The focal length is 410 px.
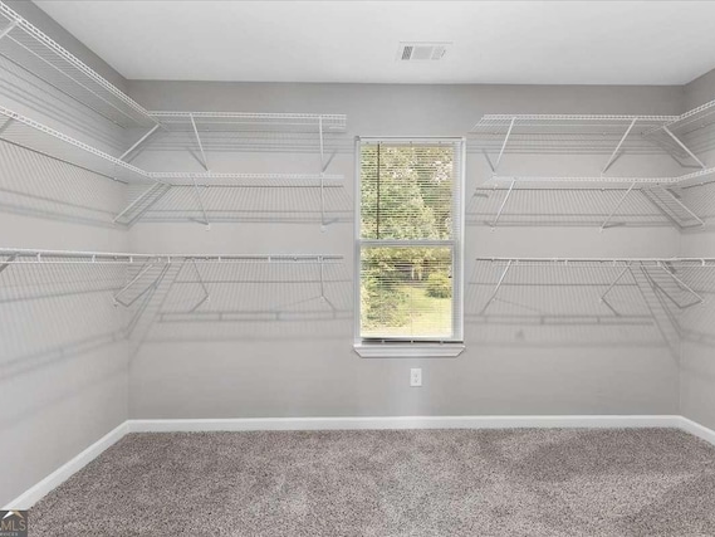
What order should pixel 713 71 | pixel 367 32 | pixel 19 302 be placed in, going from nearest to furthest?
pixel 19 302, pixel 367 32, pixel 713 71

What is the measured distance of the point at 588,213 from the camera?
2.74m

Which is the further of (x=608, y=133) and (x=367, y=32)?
(x=608, y=133)

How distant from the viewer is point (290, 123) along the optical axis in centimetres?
262

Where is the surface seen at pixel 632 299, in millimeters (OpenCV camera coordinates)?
(1822, 208, 2751)

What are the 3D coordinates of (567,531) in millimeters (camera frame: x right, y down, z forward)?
(852, 1069, 1683)

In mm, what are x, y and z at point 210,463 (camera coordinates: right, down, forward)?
(-792, 1047, 2183)

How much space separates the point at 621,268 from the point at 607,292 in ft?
0.60

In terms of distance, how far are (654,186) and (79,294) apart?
3524 mm

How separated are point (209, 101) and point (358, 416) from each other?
2.26 meters

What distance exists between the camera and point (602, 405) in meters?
2.75

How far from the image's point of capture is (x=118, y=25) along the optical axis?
78.2 inches

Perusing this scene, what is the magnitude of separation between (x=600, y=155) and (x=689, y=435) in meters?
1.86

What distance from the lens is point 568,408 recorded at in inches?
108

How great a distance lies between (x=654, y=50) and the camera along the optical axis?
2262 mm

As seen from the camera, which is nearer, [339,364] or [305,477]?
[305,477]

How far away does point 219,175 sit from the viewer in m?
2.43

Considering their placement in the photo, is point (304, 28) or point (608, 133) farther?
point (608, 133)

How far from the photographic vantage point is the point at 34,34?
1.46 m

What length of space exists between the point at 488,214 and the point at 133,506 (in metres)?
2.51

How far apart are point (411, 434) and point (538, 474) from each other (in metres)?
0.75

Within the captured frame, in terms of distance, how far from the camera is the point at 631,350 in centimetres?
276

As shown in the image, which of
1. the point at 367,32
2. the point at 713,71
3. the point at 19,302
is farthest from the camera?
the point at 713,71
